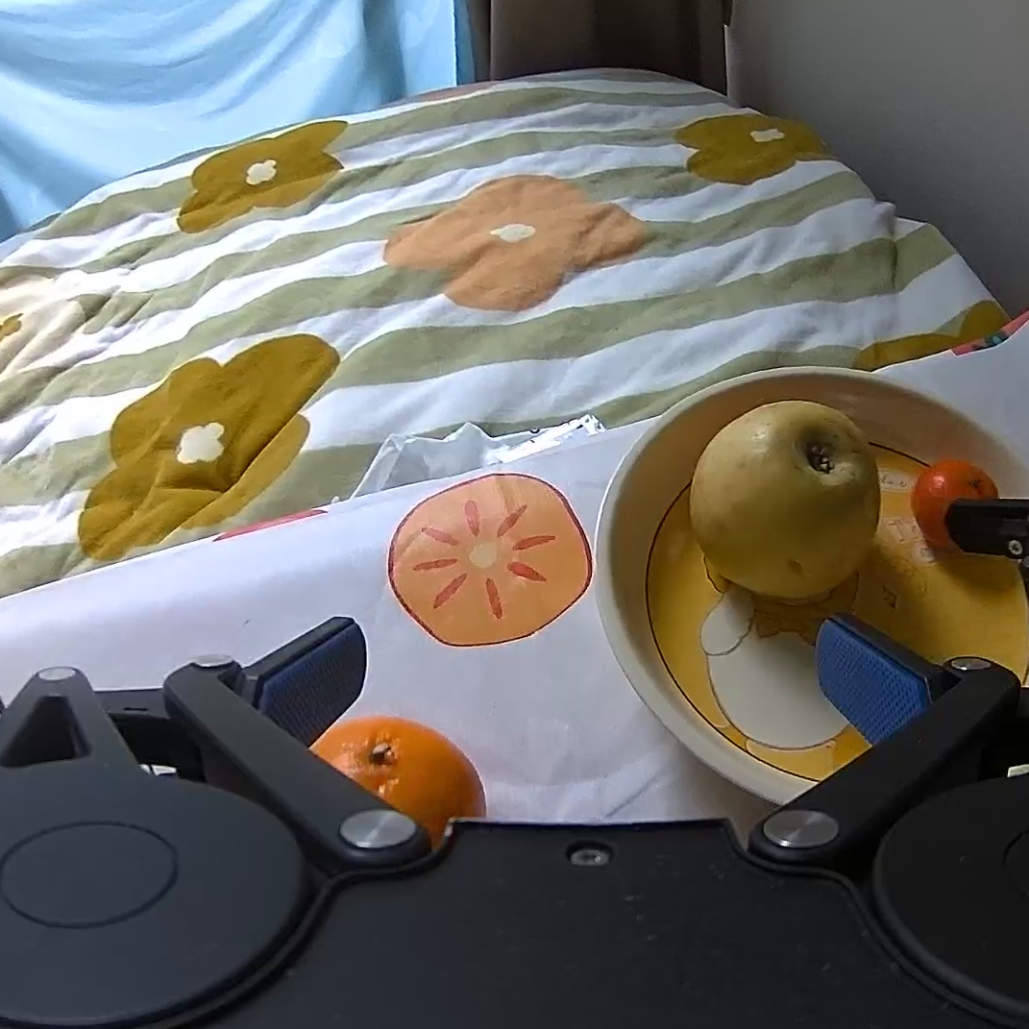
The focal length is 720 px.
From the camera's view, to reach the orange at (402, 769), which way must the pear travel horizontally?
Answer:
left
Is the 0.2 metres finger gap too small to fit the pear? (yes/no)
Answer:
no
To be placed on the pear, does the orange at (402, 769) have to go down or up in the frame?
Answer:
up
